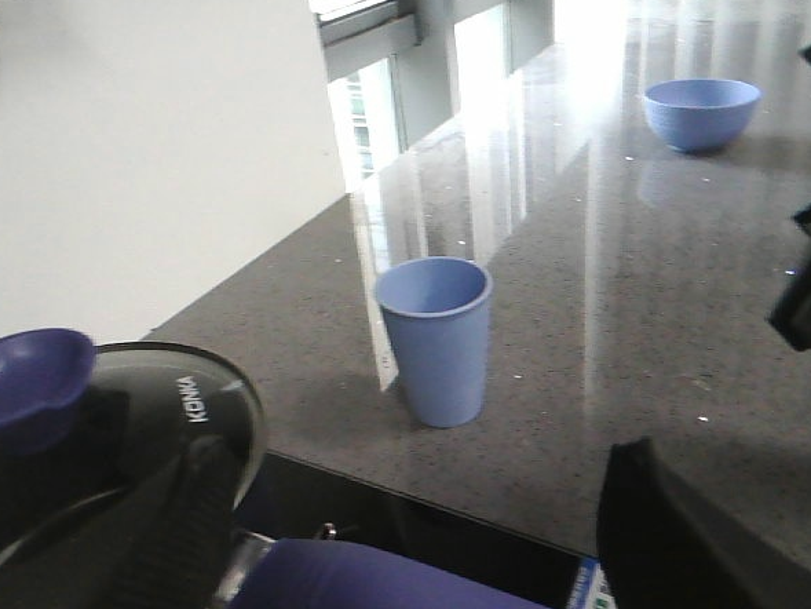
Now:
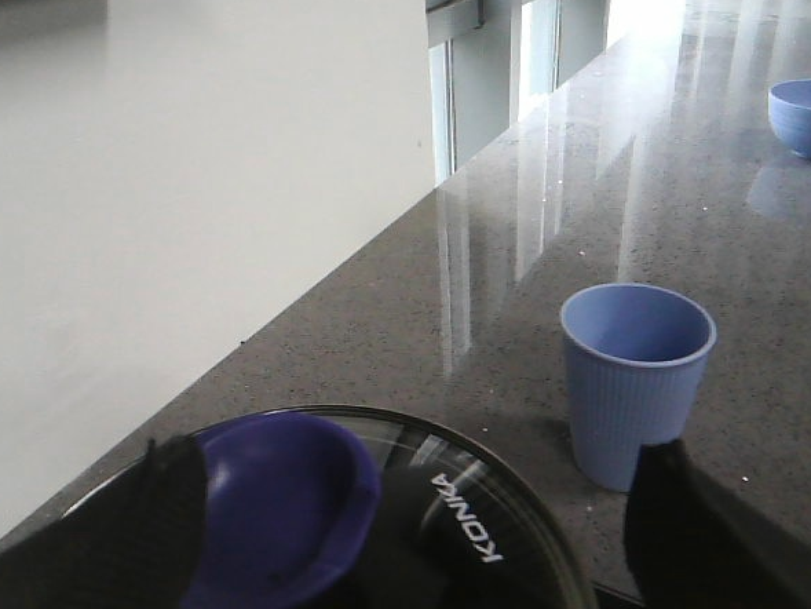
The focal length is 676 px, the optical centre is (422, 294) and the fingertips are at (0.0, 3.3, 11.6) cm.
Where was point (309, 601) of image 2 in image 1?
[20, 423]
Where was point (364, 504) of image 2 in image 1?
[82, 374]
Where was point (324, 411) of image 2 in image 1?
[129, 345]
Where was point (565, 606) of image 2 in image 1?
[250, 448]
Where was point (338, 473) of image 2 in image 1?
[71, 360]
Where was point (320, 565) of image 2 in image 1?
[34, 405]
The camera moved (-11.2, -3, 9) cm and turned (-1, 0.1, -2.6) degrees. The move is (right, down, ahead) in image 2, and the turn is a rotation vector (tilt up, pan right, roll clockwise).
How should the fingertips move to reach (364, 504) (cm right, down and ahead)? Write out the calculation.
Match in image 1: (82, 374)
Lens distortion: small
With the camera's turn undone = (82, 374) rotated by (1, -0.1, 2.6) degrees = (78, 347)
Parallax in x = 78 - 364 = -286 px
Pixels from centre = 78 - 422 = -344 px
Depth = (focal length · move right - pixels from centre · move ahead) / parallax = (676 · (-11.2) - (-344) · 9) / (-286) = (-7571.2 - (-3096)) / (-286) = -4475.2 / (-286) = 15.6 cm
Right of the camera = (x - centre x) · depth / focal length = (364 - 422) · 15.6 / 676 = -1.3 cm
Down from the camera = (y - centre y) · depth / focal length = (504 - 294) · 15.6 / 676 = 4.8 cm
From the fingertips = (right, down, depth) - fingertips = (-1.3, 4.8, 15.6) - (0.0, 3.3, 11.6) = (-1.3, 1.5, 4.0) cm
Between the fingers? no
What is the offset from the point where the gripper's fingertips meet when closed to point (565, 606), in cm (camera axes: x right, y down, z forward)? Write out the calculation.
Match in image 1: (250, 448)
Lens distortion: small
With the camera's turn undone = (250, 448) rotated by (1, -0.1, 2.6) degrees = (243, 428)
Parallax in x = 243 - 565 = -322 px
Pixels from centre = 243 - 422 = -179 px
Depth = (focal length · move right - pixels from centre · move ahead) / parallax = (676 · (-11.2) - (-179) · 9) / (-322) = (-7571.2 - (-1611)) / (-322) = -5960.2 / (-322) = 18.5 cm
Right of the camera = (x - centre x) · depth / focal length = (565 - 422) · 18.5 / 676 = 3.9 cm
Down from the camera = (y - centre y) · depth / focal length = (606 - 294) · 18.5 / 676 = 8.5 cm
From the fingertips = (right, down, depth) - fingertips = (3.9, 8.5, 18.5) - (0.0, 3.3, 11.6) = (3.9, 5.2, 6.9) cm
Between the fingers? no
